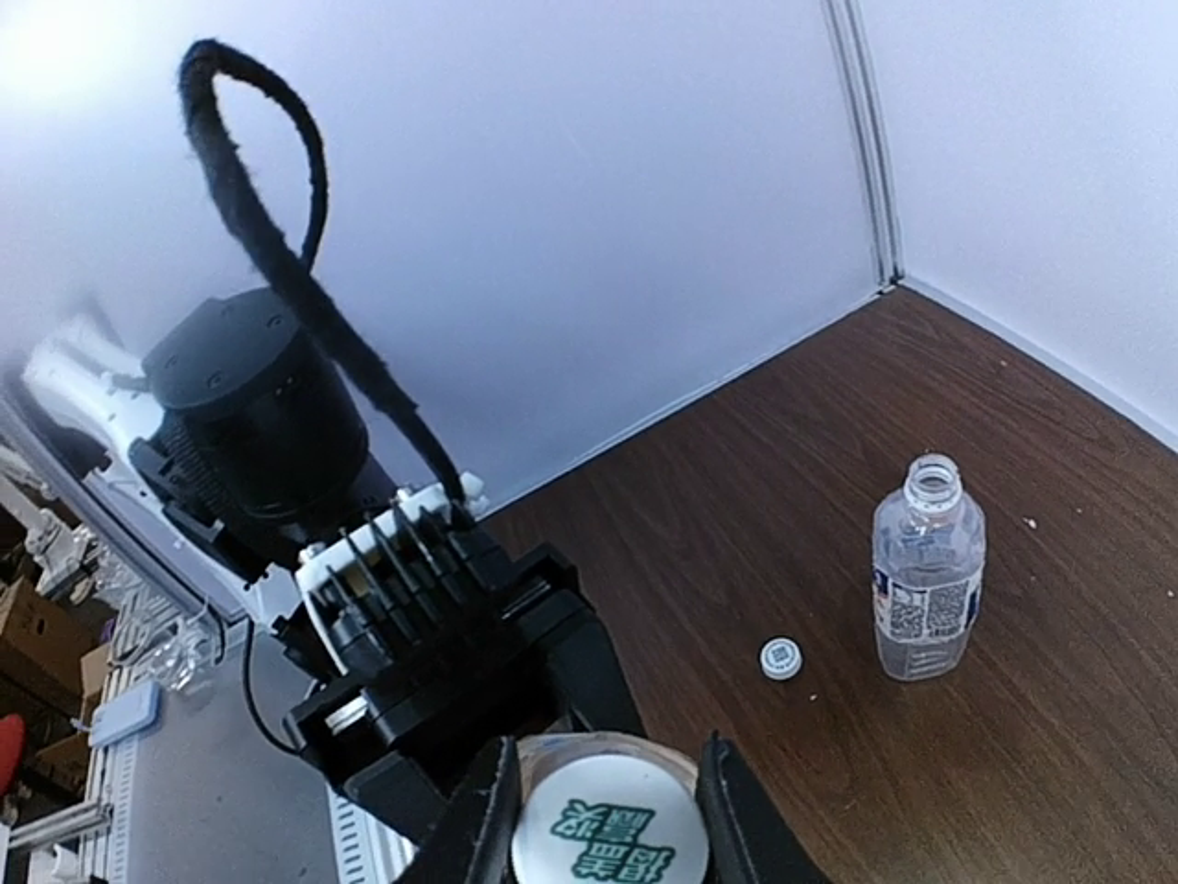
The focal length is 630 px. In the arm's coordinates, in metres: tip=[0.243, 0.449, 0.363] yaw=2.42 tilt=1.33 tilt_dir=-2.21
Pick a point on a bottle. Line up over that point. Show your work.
Bottle: at (930, 525)
Going straight down, the gripper lands at: (607, 772)
Gap right in the image: about 0.122 m
Gap up in the image: about 0.163 m
Image right, in the arm's axes = (cos(yaw), sin(yaw)) = (cos(2.42), sin(2.42)) = (-0.751, 0.661)
Image up, in the arm's axes = (-sin(yaw), cos(yaw)) = (-0.661, -0.751)
Move = gap right * image right + gap up * image up = 0.122 * (-0.751, 0.661) + 0.163 * (-0.661, -0.751) = (-0.199, -0.042) m
Goal = tip + move = (0.243, 0.449) + (-0.199, -0.042) = (0.044, 0.407) m
Length of the move = sqrt((-0.199)^2 + (-0.042)^2) = 0.203 m
Lined up to begin with (within 0.02 m)? 0.203 >= 0.02, so no
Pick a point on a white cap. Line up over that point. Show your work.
White cap: at (608, 814)
Going straight down, the gripper lands at: (607, 772)
Gap right in the image: about 0.002 m
Gap up in the image: about -0.010 m
Image right, in the arm's axes = (cos(yaw), sin(yaw)) = (cos(2.42), sin(2.42)) = (-0.751, 0.661)
Image up, in the arm's axes = (-sin(yaw), cos(yaw)) = (-0.661, -0.751)
Move = gap right * image right + gap up * image up = 0.002 * (-0.751, 0.661) + (-0.010) * (-0.661, -0.751) = (0.005, 0.009) m
Goal = tip + move = (0.243, 0.449) + (0.005, 0.009) = (0.248, 0.458) m
Length of the move = sqrt(0.005^2 + 0.009^2) = 0.010 m
Lined up to begin with (within 0.02 m)? 0.010 < 0.02, so yes
